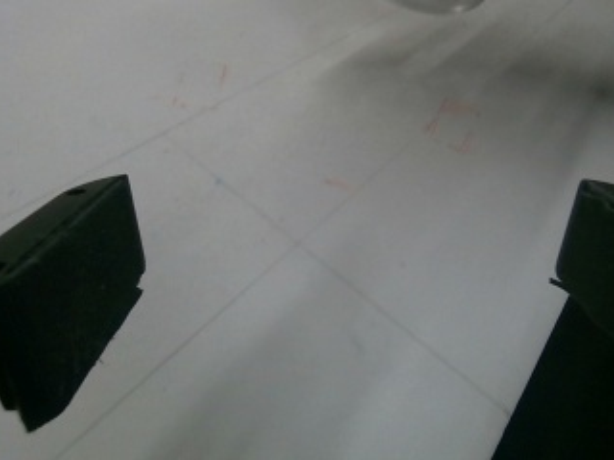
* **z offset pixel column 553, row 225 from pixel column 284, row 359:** 5.9 cm
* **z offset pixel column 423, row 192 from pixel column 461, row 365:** 5.1 cm
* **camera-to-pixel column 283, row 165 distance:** 21.4 cm
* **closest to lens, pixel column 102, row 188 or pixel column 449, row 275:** Pixel column 102, row 188
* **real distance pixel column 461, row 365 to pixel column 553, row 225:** 10.3 cm
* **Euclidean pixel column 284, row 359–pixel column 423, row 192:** 11.3 cm
